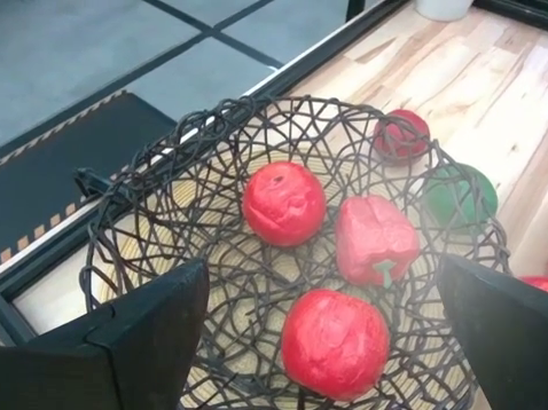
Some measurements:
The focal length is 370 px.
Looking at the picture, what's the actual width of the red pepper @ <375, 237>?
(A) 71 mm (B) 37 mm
A
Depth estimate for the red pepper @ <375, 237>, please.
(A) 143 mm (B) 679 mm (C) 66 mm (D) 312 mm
D
